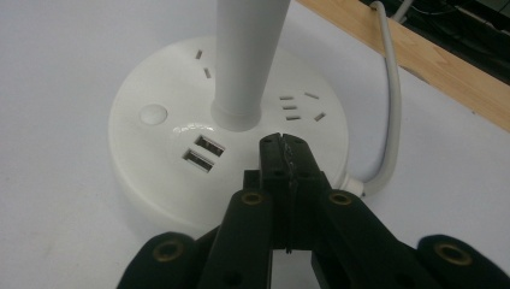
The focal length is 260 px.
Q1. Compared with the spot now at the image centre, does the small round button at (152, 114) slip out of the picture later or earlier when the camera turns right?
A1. earlier

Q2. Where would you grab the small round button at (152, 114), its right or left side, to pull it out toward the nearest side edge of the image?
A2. left

